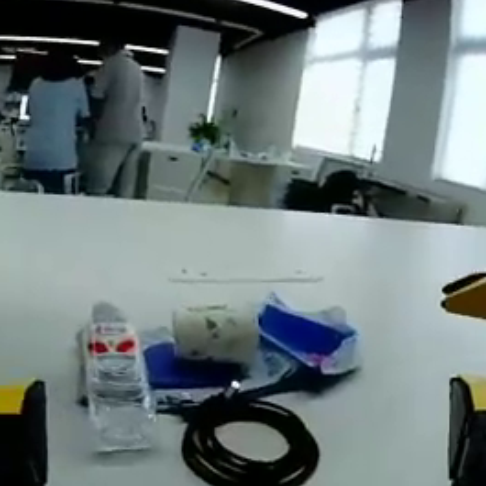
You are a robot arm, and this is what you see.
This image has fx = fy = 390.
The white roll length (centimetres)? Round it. 8
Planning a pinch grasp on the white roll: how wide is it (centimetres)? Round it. 6
